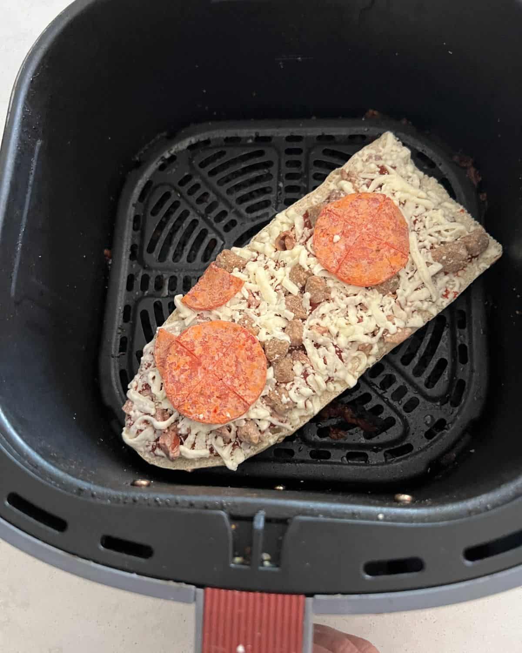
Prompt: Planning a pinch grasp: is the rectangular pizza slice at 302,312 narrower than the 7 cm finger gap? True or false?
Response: False

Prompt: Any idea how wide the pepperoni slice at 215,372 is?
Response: 5.0 cm

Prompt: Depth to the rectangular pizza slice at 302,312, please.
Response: 33.5 cm

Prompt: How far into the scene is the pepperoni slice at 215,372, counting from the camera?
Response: 32.5 cm

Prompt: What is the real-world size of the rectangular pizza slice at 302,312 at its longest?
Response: 19.7 cm

